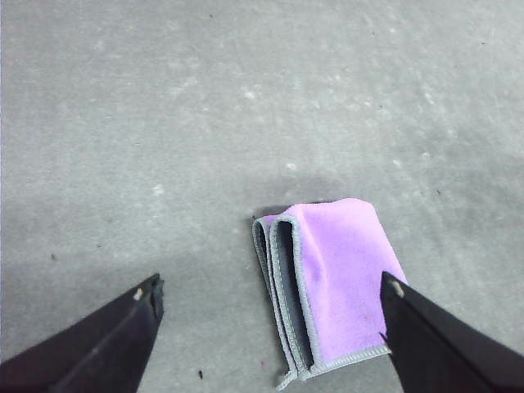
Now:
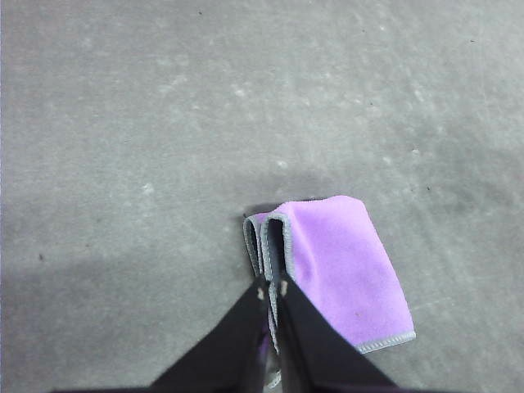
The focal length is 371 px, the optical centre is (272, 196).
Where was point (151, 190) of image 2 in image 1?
[162, 191]
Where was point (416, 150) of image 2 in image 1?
[426, 153]
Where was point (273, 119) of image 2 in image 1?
[283, 121]
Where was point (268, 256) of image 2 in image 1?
[276, 258]
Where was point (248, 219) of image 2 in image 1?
[257, 220]
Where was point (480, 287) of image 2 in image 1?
[490, 292]
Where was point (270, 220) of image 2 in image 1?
[279, 222]
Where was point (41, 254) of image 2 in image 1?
[53, 254]
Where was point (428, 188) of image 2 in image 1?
[438, 192]
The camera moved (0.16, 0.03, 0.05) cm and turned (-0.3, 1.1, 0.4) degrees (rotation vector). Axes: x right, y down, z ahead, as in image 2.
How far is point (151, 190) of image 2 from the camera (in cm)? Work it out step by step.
In image 1: (162, 191)
Lens distortion: small
With the camera's turn undone = (162, 191) rotated by (0.3, -1.1, -0.4) degrees = (154, 190)
Parallax in x = 154 − 151 = 3 px, too small to triangulate
Depth ≈ 29.6 cm
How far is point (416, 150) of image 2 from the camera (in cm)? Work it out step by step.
In image 1: (426, 153)
Lens distortion: small
With the camera's turn undone = (426, 153) rotated by (0.3, -1.1, -0.4) degrees = (418, 150)
Parallax in x = 418 − 416 = 2 px, too small to triangulate
Depth ≈ 43.7 cm
